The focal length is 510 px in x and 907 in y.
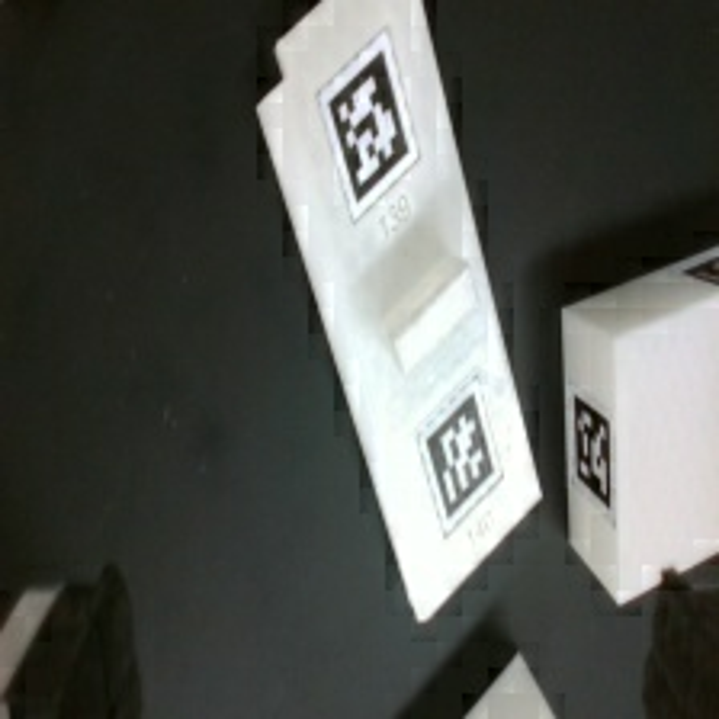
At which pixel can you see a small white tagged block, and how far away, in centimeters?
(643, 441), 18.0 centimeters

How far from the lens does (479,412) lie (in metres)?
0.184

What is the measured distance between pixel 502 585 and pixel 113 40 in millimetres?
180

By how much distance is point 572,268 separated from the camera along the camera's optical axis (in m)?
0.200

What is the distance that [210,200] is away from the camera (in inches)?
6.51

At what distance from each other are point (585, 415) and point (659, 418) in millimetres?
24

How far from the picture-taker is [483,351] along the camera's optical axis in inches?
7.15

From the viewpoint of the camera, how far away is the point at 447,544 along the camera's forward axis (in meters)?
0.188

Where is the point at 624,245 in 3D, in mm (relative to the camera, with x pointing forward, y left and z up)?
(204, -104, 24)

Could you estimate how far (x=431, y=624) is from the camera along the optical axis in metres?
0.205

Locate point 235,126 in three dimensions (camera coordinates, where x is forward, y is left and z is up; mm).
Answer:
(164, 42, 41)

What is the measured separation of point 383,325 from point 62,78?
4.20 inches

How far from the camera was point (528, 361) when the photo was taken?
200 mm

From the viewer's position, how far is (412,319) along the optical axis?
15.6cm

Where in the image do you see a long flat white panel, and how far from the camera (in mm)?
(402,306), 168 mm

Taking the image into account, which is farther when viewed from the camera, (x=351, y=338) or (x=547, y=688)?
(x=547, y=688)

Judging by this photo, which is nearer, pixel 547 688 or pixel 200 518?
pixel 200 518
